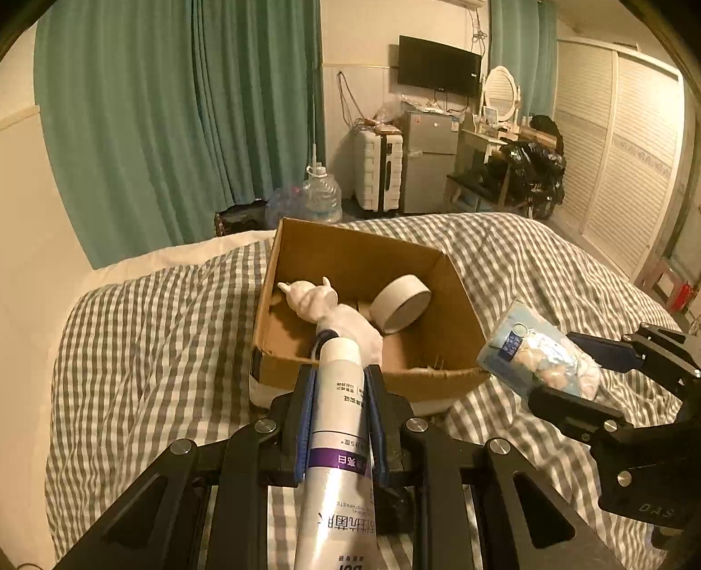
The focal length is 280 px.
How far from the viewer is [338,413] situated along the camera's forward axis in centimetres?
9.0

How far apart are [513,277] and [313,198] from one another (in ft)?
4.582

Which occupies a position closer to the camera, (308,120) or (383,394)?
(383,394)

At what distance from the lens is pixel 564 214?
2132mm

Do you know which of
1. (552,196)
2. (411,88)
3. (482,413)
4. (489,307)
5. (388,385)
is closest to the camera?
(388,385)

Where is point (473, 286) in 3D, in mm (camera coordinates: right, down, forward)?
(194, 0, 406)

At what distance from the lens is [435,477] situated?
0.056 m

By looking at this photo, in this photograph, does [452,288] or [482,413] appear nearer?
[482,413]

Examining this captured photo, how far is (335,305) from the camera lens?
32.6 centimetres

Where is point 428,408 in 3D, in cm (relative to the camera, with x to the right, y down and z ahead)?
(7.8, 12.1, 24.8)

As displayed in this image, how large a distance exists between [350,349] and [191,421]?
0.661 feet

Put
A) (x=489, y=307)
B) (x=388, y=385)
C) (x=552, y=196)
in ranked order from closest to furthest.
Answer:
1. (x=388, y=385)
2. (x=489, y=307)
3. (x=552, y=196)

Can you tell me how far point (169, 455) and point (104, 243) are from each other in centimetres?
102.7

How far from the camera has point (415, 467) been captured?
2.54 inches

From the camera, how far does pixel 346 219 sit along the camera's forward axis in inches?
78.55

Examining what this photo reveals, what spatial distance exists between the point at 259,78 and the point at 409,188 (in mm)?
1429

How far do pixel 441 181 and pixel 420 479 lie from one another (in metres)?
2.152

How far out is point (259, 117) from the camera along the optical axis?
1771mm

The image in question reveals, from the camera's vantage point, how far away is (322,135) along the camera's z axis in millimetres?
1947

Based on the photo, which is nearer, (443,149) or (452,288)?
(452,288)

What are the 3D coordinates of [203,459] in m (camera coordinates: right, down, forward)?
(-0.044, 0.052, 0.063)

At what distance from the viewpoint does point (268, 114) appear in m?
1.782

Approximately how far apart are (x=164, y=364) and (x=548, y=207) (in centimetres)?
297.5
